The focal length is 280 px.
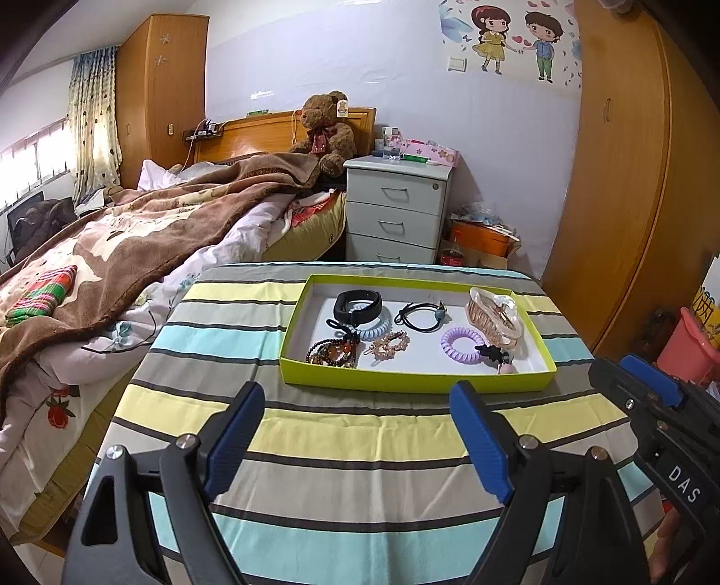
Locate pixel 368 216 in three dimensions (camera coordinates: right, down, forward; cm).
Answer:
(4.9, -37.4, 107.1)

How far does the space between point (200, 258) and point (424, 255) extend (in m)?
0.830

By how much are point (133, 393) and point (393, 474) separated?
10.70 inches

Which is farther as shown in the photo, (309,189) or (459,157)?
(459,157)

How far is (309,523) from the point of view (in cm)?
15.1

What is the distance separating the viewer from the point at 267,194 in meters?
0.823

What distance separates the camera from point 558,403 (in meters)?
0.228

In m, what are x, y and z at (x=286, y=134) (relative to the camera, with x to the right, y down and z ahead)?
(-0.415, -1.050, 1.386)

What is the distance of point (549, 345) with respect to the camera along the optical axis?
0.987ft

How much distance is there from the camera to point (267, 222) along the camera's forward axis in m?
0.774

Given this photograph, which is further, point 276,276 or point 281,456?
point 276,276

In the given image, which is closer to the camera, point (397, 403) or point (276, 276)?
point (397, 403)

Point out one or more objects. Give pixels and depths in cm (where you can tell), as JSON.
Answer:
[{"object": "striped bench", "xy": [351, 450], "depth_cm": 20.2}, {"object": "bead bracelet", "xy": [332, 351]}, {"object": "green tray", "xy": [405, 383], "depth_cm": 23.6}]

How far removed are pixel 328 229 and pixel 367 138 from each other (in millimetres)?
607

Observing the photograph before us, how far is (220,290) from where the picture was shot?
1.225ft

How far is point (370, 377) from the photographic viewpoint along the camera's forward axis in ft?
0.766

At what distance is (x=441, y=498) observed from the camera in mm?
167

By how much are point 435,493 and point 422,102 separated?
5.073 ft
